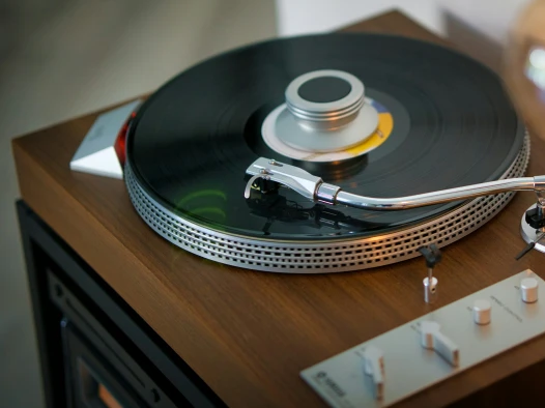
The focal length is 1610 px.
Q: Does the spot at (63, 267) lie farther from the camera than the spot at (208, 231)?
a: Yes b: No
A: a
Q: Which of the spot at (218, 75) and the small lever @ (430, 264) is the camera farther from?
a: the spot at (218, 75) b: the small lever @ (430, 264)
A: a
Q: Measure the straight-line distance from the small lever @ (430, 264) to the turntable plinth @ (340, 312).
a: 0.08 meters b: 0.06 meters
A: a
Q: how far away is the turntable plinth from the camera in this shot
a: 2.20 meters b: 1.19 meters c: 4.05 meters
A: b
Q: Say whether the spot at (263, 234) is located less than 2 meters from the camera that shot this.
a: No b: Yes
A: b
